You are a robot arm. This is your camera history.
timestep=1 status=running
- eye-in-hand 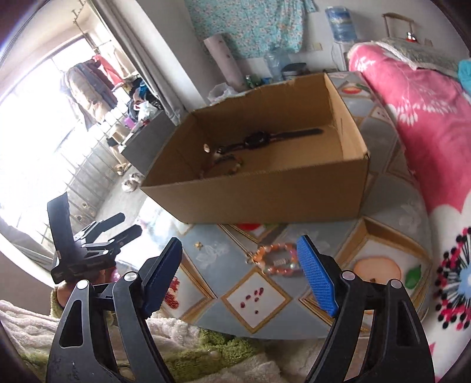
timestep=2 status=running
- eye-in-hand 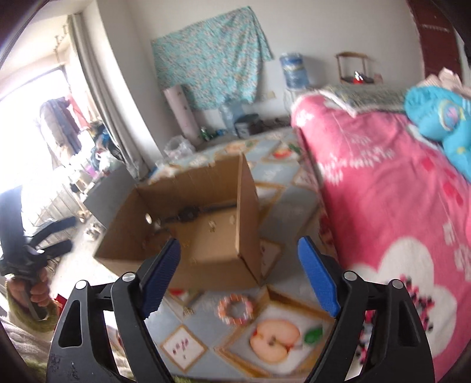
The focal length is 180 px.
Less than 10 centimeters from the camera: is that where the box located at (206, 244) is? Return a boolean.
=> False
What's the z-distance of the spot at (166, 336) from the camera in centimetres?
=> 22.7 centimeters.
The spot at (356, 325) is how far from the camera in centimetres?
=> 4.0 centimeters.
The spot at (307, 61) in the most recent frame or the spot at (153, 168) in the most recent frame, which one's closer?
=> The spot at (307, 61) in the most recent frame.
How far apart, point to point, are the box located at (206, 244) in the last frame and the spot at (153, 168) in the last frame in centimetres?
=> 189.8 centimeters.
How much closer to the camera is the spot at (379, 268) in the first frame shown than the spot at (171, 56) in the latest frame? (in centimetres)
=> 140.1 centimeters.
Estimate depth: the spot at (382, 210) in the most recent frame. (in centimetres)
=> 22.2 centimeters.
